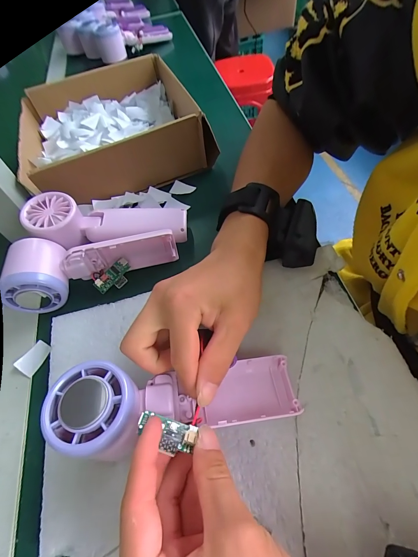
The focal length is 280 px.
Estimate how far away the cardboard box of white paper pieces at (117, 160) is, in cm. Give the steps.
Opposite edges: (17, 172), (208, 120)
Physical size ≈ 27.4 cm
Size in the image = √((208 − 17)² + (172 − 120)²) = 198 px
Distance from the camera = focal length × physical size / size in the image = 280 × 27.4 / 198 = 38.7 cm
